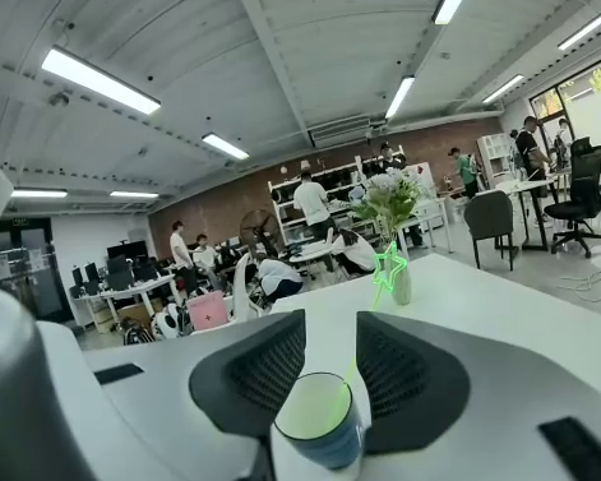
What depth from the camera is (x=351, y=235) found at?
2.692 meters

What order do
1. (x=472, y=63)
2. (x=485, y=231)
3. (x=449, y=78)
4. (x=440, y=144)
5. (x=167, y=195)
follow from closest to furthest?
(x=485, y=231)
(x=472, y=63)
(x=449, y=78)
(x=440, y=144)
(x=167, y=195)

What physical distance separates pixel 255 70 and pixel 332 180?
3.062 metres

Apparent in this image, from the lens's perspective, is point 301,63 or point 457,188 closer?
point 301,63

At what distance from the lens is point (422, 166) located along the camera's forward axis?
4192mm

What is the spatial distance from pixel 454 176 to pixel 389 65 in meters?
3.550

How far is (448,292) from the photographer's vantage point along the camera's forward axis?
44.5 centimetres

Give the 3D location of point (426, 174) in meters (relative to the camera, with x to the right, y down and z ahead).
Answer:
(3.257, -1.670, 4.176)

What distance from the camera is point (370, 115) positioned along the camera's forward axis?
4098 millimetres

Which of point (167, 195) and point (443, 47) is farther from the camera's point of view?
point (167, 195)

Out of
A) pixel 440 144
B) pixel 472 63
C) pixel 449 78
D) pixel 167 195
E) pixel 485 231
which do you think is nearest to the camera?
pixel 485 231

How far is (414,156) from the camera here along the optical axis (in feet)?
14.310

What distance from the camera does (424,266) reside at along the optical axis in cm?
66.5

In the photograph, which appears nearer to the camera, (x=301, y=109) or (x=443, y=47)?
(x=443, y=47)

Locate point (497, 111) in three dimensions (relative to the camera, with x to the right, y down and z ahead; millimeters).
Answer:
(5978, -3826, 3323)

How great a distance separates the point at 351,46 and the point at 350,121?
2301mm

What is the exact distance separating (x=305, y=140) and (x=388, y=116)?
7.262 ft

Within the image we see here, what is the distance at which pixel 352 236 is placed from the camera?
269.6 cm

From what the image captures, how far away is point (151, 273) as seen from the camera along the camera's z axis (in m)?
3.109

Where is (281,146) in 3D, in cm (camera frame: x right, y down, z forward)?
(-55.2, -246.2, 474.4)

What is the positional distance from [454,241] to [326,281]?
2.634 meters

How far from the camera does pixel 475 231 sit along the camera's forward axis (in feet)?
5.051

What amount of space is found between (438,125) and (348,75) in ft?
11.153
